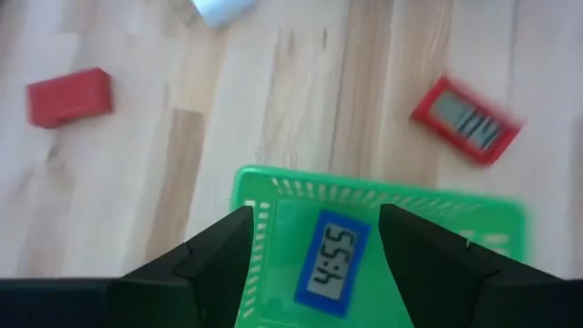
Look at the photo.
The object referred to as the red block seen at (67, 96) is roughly 69 millimetres long.
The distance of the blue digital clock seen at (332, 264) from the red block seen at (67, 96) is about 249 millimetres.
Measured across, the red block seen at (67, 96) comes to 38 millimetres.
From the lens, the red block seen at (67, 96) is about 238 millimetres away.
